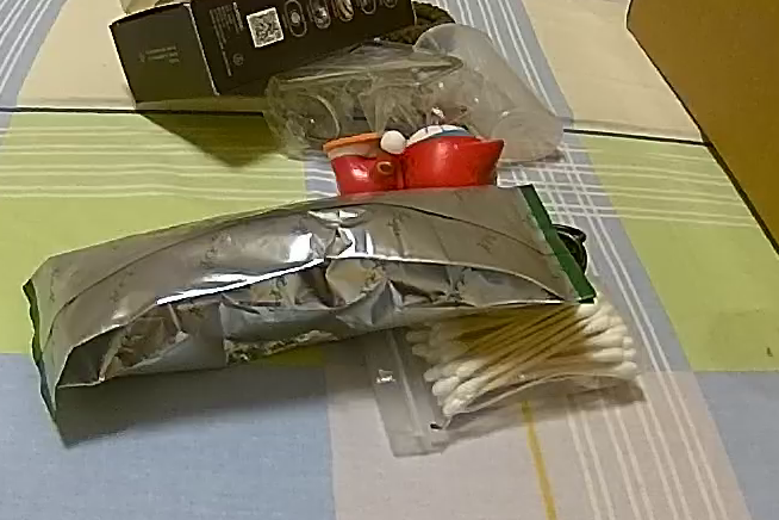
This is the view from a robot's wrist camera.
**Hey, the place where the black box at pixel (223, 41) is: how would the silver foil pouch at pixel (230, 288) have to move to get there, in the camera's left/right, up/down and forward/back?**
left 1cm; up 12cm; forward 9cm

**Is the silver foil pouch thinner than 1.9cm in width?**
no

